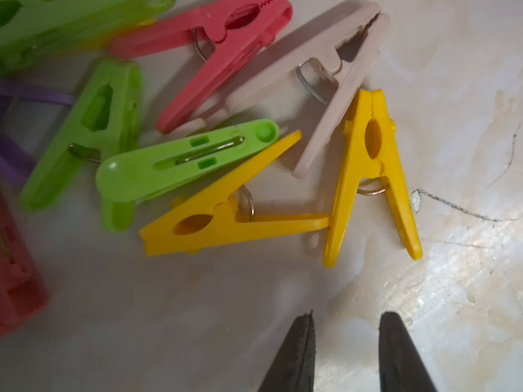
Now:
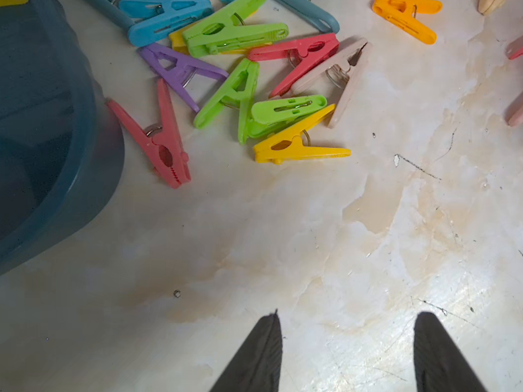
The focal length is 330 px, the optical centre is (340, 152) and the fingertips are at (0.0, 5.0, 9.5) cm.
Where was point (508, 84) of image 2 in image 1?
out of view
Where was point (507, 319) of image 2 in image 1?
out of view
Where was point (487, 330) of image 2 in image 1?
out of view
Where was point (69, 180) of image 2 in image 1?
out of view
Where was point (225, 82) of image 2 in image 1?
[70, 114]
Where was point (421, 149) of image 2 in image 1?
[459, 172]
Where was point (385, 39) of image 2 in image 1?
out of view
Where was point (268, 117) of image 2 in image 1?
[144, 186]
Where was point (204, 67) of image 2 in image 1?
[20, 93]
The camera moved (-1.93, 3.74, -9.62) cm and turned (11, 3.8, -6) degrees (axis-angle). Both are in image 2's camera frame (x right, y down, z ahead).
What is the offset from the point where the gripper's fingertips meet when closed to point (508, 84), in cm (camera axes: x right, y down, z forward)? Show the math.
In image 1: out of view, so can't triangulate
Depth ≈ 24.5 cm
Right of the camera ≈ 12.5 cm
Down from the camera ≈ -4.8 cm
From the fingertips = (right, down, depth) - fingertips = (12.5, -4.8, 24.5) - (0.0, 5.0, 9.5) = (12.5, -9.8, 15.0) cm
Is that point where the fingertips would close? no
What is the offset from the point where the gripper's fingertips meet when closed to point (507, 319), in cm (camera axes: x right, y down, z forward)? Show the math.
In image 1: out of view, so can't triangulate
Depth ≈ 21.1 cm
Right of the camera ≈ 10.7 cm
Down from the camera ≈ 10.0 cm
From the fingertips = (right, down, depth) - fingertips = (10.7, 10.0, 21.1) - (0.0, 5.0, 9.5) = (10.7, 5.0, 11.6) cm
Is that point where the fingertips would close? no
